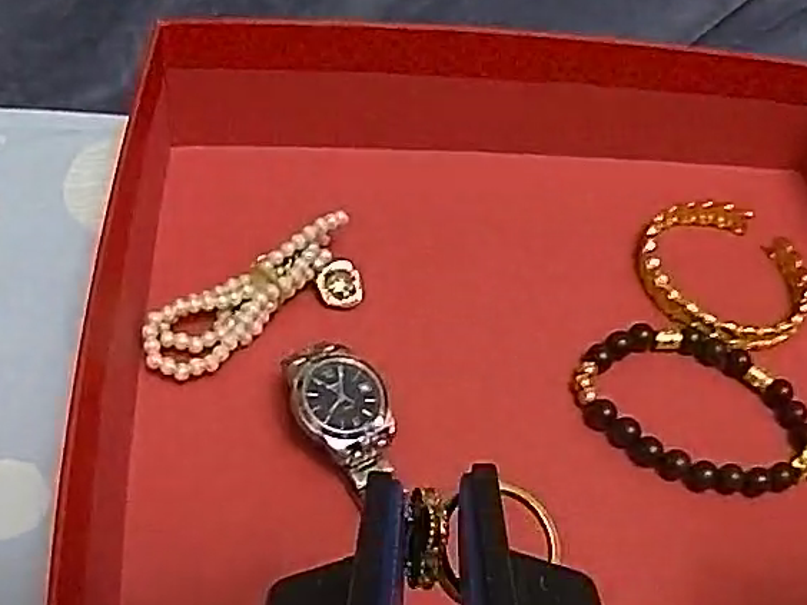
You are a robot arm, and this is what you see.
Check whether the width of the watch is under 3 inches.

yes

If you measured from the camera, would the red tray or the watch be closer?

the watch

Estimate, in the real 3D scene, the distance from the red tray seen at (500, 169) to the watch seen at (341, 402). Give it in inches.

4.7 inches

